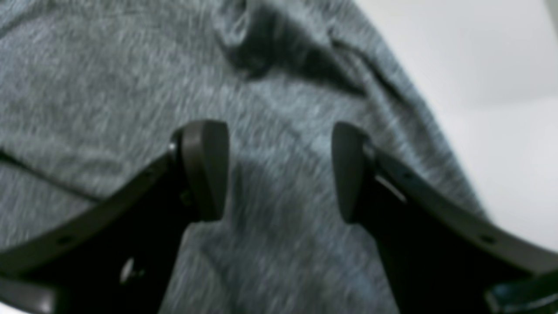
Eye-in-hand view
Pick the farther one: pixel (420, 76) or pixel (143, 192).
pixel (420, 76)
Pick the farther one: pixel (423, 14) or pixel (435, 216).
pixel (423, 14)
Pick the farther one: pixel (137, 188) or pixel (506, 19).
pixel (506, 19)
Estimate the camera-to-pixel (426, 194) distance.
2.6 inches
